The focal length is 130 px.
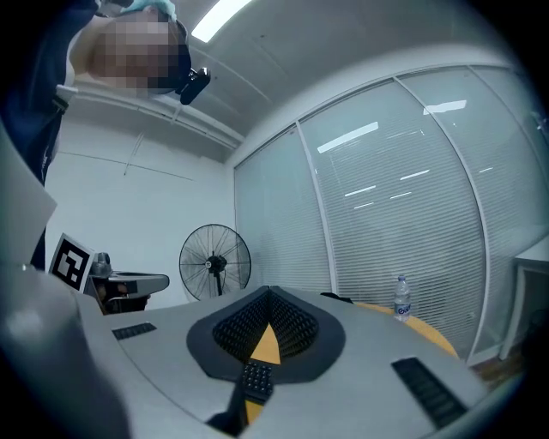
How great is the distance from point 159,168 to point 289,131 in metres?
1.51

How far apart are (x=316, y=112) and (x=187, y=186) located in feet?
5.30

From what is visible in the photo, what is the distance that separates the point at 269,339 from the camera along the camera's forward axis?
0.42 meters

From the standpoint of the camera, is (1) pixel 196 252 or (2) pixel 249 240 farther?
(2) pixel 249 240

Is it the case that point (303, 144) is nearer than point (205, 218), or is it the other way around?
point (303, 144)

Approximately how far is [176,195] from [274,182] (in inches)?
43.38

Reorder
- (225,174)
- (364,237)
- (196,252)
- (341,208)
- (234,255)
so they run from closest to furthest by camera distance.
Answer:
(364,237) → (341,208) → (196,252) → (234,255) → (225,174)

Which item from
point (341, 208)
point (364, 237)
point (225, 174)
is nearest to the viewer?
point (364, 237)

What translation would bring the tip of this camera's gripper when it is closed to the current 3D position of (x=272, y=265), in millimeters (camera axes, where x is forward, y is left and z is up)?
(1037, 18, -354)

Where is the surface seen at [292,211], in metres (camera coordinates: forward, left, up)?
(1.073, -0.150, 0.079)

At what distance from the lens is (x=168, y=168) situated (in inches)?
47.96

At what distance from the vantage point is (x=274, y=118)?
1326 mm

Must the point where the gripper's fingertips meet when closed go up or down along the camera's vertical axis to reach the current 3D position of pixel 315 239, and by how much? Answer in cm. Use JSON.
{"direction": "down", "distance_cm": 8.6}

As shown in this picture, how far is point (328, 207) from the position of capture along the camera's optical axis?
0.89 metres

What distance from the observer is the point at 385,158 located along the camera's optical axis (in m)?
0.65

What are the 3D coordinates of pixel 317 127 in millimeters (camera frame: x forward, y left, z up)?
(988, -385, 843)

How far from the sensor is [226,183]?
1.79 m

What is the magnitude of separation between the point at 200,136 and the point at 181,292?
2142 millimetres

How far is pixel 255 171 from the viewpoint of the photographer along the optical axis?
1440 millimetres

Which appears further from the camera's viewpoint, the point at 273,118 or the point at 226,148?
the point at 226,148

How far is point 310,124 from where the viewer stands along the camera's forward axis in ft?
3.40

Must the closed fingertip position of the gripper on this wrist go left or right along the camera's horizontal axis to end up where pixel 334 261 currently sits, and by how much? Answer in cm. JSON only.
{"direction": "right", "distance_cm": 40.8}

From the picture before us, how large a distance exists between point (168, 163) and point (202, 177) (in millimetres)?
457

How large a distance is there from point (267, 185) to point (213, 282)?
1.08 m

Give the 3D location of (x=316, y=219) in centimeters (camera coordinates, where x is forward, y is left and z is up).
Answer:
(93.4, -31.1, 1.2)

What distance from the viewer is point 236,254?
1.20 meters

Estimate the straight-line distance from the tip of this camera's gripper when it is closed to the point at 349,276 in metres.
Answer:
0.86
